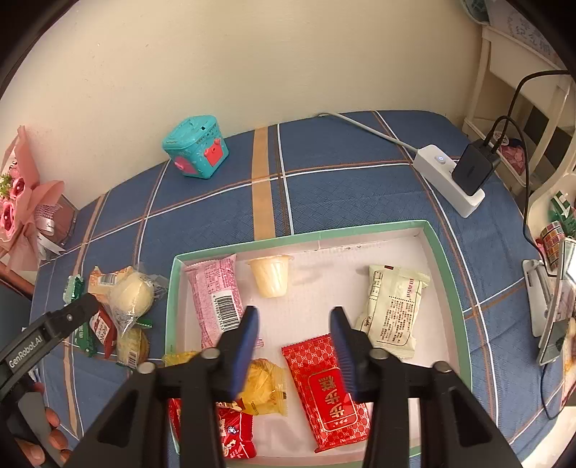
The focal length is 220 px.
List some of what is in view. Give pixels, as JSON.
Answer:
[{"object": "green-rimmed box", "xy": [448, 263]}]

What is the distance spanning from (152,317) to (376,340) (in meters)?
0.261

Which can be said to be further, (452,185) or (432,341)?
(452,185)

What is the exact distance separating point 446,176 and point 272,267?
0.833ft

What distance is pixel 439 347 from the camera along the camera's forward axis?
0.171m

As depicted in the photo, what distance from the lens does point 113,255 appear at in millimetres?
291

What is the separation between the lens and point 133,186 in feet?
1.218

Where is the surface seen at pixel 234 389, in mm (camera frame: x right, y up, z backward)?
(-20, -47, -64)

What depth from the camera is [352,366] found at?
0.229ft

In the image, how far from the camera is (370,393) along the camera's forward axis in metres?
0.061

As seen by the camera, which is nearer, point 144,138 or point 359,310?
point 359,310

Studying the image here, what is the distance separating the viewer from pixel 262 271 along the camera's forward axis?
211 mm

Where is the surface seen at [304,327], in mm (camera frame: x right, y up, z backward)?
(12, -71, -205)

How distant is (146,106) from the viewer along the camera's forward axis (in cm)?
27.4

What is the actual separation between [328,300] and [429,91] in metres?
0.468

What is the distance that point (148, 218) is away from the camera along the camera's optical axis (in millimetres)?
309

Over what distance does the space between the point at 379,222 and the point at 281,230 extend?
0.115m

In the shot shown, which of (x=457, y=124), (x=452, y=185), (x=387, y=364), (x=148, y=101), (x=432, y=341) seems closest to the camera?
(x=387, y=364)
